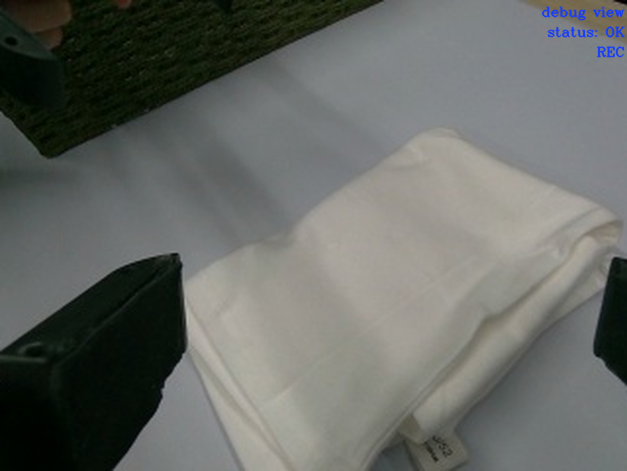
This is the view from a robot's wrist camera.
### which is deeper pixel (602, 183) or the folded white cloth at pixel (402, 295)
Of pixel (602, 183) and the folded white cloth at pixel (402, 295), the one farther from the camera is pixel (602, 183).

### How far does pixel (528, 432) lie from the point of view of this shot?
In camera coordinates, pixel (528, 432) has a depth of 183mm.

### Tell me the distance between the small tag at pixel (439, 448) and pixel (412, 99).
Pixel (412, 99) lies at a distance from the small tag at pixel (439, 448) of about 254mm.

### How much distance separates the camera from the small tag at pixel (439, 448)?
In camera coordinates, the small tag at pixel (439, 448) has a depth of 182mm.

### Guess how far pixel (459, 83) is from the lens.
Pixel (459, 83) has a depth from the camera of 336mm.

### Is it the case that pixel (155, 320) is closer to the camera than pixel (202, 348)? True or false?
True.

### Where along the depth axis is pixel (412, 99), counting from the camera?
The camera is separated from pixel (412, 99) by 334mm.

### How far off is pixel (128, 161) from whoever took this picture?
Pixel (128, 161) sits 341mm from the camera.

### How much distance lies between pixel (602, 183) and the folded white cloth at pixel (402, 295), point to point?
The estimated distance from the folded white cloth at pixel (402, 295) to pixel (602, 183) is 160mm.

